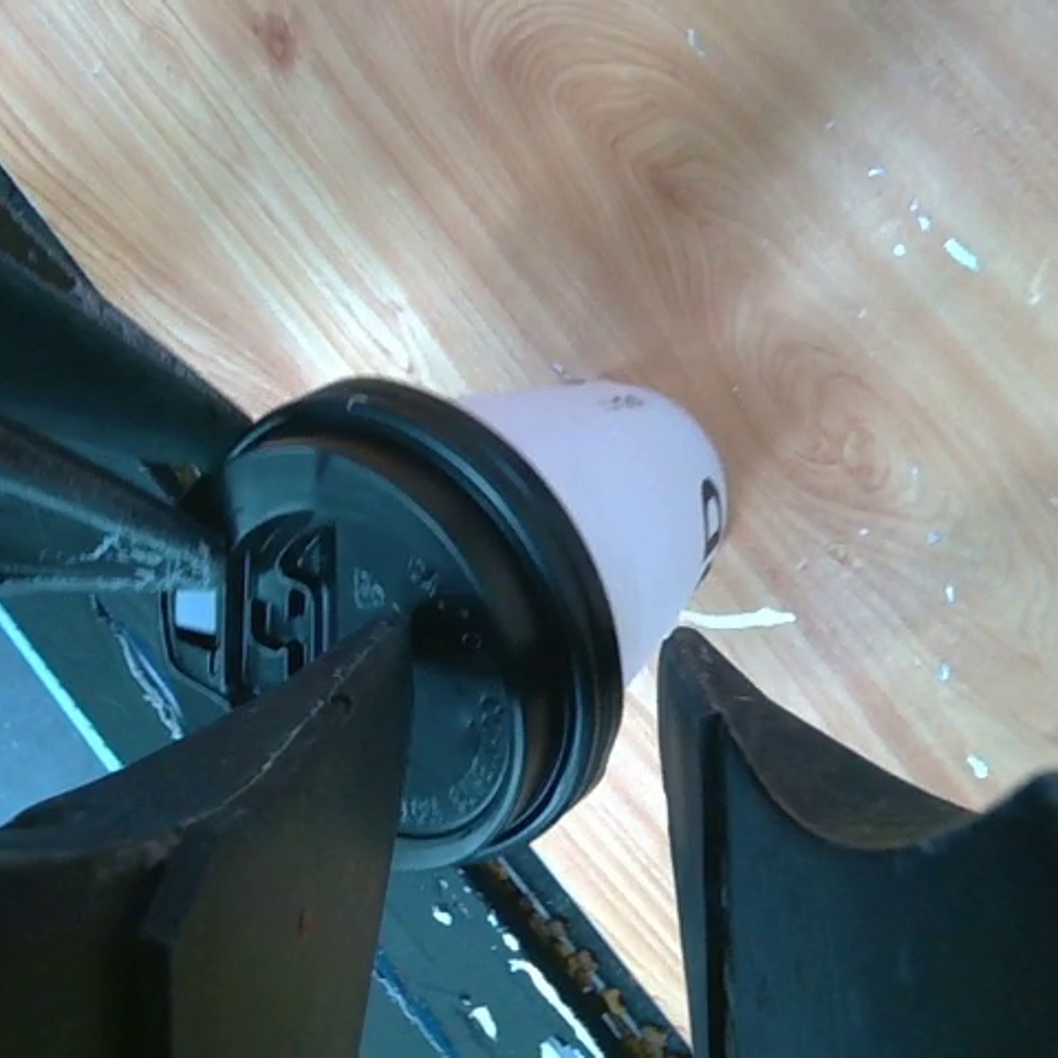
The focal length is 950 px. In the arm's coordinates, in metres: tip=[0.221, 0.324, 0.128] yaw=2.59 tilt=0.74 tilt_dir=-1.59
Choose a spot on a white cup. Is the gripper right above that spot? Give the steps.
White cup: pixel (616, 446)
Spot straight below the gripper: (532, 638)
Gap right in the image ≈ -0.008 m (measured parallel to the ground, though from here the point appears right of the landing spot)
Gap up in the image ≈ 0.021 m
Image right, in the arm's axes = (cos(yaw), sin(yaw)) = (cos(2.59), sin(2.59)) = (-0.852, 0.524)
Image up, in the arm's axes = (-sin(yaw), cos(yaw)) = (-0.524, -0.852)
Move = gap right × image right + gap up × image up = -0.008 × (-0.852, 0.524) + 0.021 × (-0.524, -0.852) = (-0.004, -0.022) m
Goal = tip + move = (0.221, 0.324) + (-0.004, -0.022) = (0.217, 0.302) m
Length of the move = √((-0.004)² + (-0.022)²) = 0.022 m
Lined up (within 0.02 m)? 0.022 ≥ 0.02, so no
